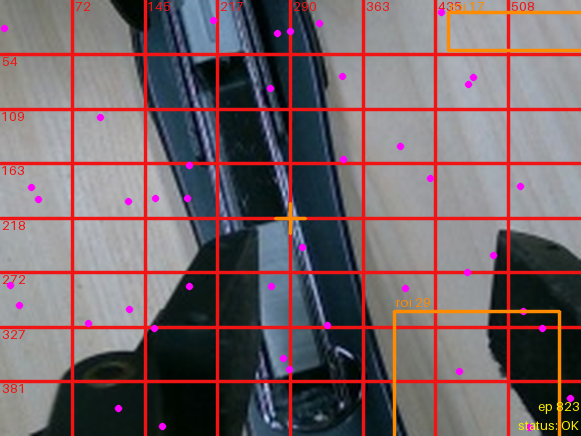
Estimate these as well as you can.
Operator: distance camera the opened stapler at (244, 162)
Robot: ~13.4 centimetres
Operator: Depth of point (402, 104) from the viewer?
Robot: ~17.5 centimetres
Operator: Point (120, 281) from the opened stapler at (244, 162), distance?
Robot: ~6.5 centimetres
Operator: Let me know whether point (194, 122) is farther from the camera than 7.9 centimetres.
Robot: yep
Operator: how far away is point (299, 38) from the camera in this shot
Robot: ~16.2 centimetres
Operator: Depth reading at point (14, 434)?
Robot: ~16.9 centimetres
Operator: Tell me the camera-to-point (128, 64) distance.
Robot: ~18.4 centimetres
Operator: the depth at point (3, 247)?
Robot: ~17.8 centimetres
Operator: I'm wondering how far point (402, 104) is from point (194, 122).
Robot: ~7.0 centimetres
